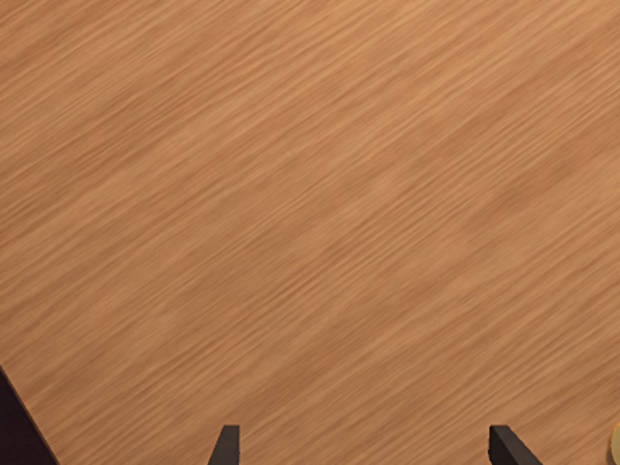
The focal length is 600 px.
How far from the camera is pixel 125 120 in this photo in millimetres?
243

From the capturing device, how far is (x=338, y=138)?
24.1 cm

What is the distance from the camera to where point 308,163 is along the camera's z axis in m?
0.240

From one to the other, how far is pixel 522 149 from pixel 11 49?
0.213 meters

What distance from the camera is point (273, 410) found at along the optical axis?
22.7 cm

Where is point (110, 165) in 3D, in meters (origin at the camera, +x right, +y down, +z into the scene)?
(-0.081, -0.027, 0.241)

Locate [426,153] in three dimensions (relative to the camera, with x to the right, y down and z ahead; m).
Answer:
(0.046, -0.031, 0.239)

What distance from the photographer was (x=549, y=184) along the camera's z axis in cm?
23.7

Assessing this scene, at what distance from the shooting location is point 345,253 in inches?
9.23

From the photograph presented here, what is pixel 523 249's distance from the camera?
0.767ft

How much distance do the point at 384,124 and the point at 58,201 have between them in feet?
0.441

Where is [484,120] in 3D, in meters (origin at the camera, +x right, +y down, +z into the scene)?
(0.069, -0.045, 0.241)

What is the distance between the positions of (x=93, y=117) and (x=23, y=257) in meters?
0.063

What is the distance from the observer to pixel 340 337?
23.0 cm

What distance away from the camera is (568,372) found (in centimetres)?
22.7
